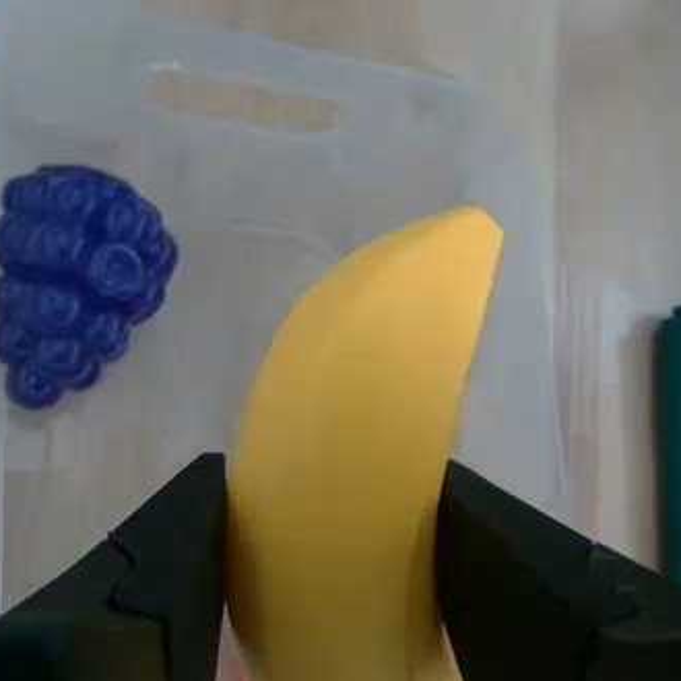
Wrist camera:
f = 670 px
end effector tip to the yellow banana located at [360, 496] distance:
2.8 centimetres
